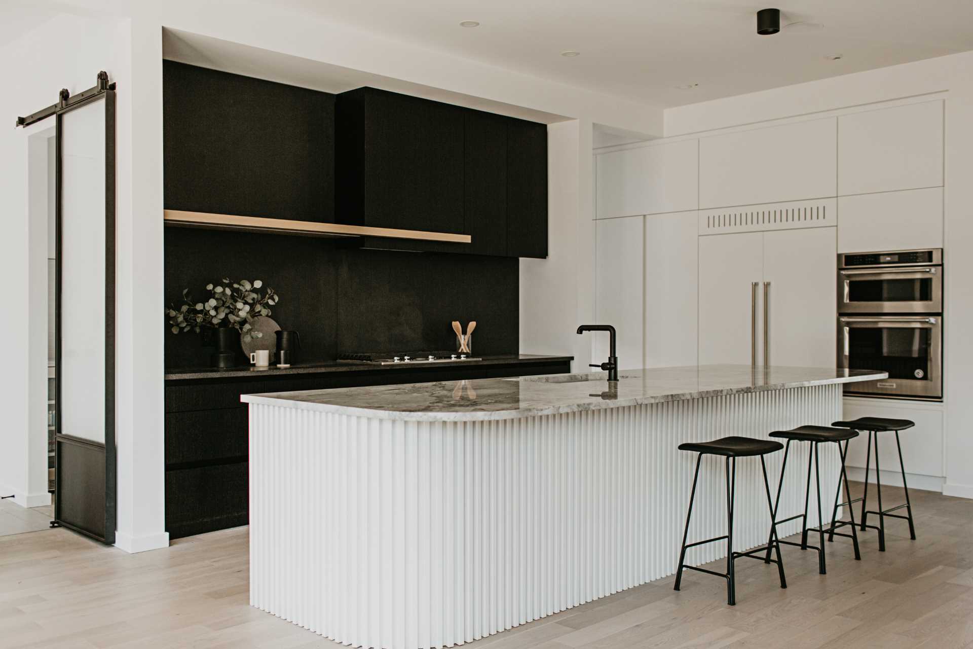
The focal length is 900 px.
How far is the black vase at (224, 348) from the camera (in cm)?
496.1
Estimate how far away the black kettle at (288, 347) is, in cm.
524.6
